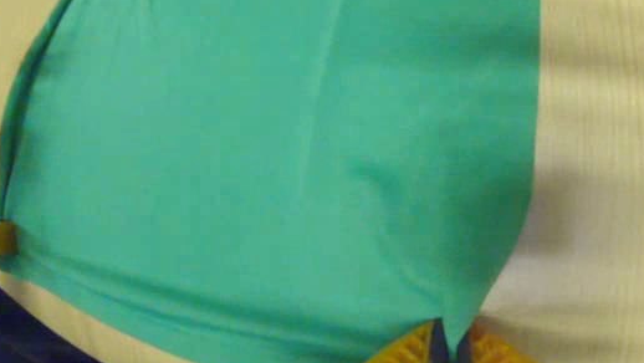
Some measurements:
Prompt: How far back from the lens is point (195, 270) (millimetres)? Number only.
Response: 175

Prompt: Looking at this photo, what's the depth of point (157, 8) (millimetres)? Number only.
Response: 209

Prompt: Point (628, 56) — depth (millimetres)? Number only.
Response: 124

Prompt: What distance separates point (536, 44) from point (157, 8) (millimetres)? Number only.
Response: 213

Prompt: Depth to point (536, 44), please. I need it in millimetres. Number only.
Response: 139

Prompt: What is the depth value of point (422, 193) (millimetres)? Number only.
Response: 147

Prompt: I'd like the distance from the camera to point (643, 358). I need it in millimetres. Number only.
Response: 107

